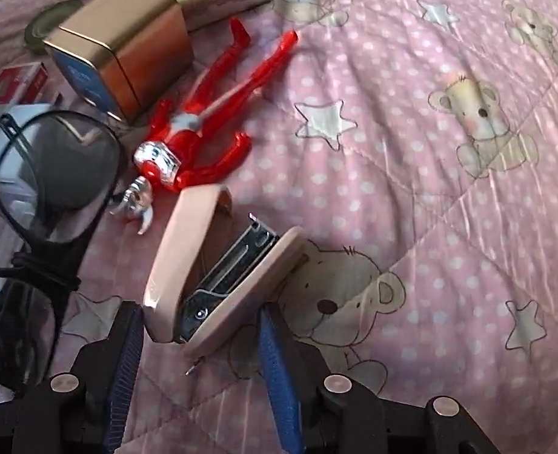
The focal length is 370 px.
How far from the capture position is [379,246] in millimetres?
143

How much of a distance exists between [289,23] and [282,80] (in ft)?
0.151

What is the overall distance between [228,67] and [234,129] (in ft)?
0.125

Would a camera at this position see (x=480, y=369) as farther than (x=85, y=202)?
No

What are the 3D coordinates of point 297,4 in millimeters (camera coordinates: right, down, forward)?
(18, -131, 196)

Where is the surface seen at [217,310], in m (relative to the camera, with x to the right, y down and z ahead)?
(-0.018, 0.026, 0.113)

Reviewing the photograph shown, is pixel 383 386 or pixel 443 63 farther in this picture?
pixel 443 63

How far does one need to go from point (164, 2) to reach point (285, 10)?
8.2 cm

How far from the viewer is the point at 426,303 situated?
13.5 centimetres

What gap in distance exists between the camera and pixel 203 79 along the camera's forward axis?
0.164m

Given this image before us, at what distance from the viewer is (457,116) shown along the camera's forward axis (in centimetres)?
16.7

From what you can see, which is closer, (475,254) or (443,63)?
(475,254)

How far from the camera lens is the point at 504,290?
0.136m

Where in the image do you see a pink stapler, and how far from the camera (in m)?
[218,275], 0.120 m

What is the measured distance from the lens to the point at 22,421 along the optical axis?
54 millimetres

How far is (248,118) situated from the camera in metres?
0.164

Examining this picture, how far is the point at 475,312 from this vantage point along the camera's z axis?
13.3cm

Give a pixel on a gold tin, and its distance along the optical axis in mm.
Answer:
[127, 51], 133 mm

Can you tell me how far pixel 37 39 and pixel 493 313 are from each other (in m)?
0.295
